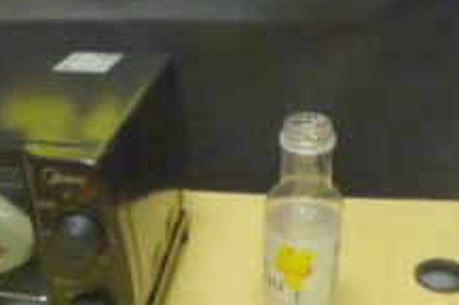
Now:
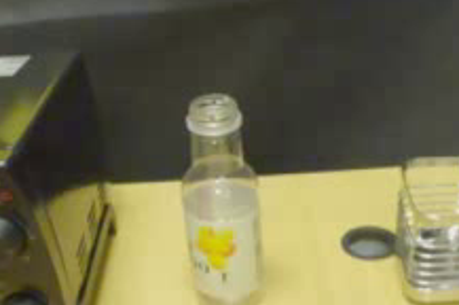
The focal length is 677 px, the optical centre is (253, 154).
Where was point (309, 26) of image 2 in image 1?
[405, 50]
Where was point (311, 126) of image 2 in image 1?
[398, 152]
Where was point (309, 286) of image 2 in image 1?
out of view
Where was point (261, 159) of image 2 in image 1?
[347, 182]
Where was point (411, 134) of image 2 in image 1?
out of view
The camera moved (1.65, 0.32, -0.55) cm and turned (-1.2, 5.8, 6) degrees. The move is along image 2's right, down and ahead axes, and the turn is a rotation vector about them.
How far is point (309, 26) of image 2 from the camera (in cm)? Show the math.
Match in image 1: (405, 50)
Lens distortion: too large to triangulate
Depth ~ 79.3 cm
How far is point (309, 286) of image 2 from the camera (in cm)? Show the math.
Match in image 1: out of view, so can't triangulate
Depth ~ 56.4 cm
